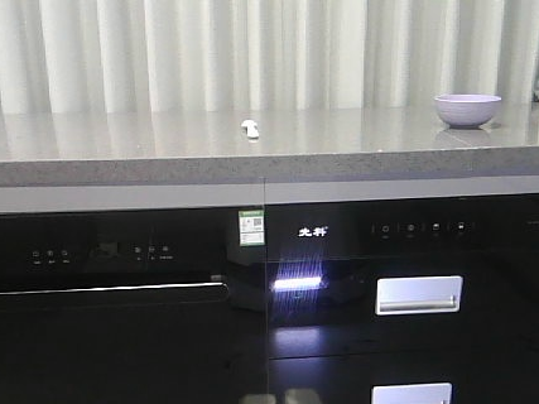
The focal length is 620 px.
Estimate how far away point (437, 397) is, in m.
1.30
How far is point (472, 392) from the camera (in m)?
1.30
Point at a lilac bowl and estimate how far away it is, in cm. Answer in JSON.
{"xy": [467, 109], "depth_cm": 125.3}
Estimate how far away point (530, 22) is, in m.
1.66
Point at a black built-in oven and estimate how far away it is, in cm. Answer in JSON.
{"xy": [100, 341], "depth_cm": 116.2}
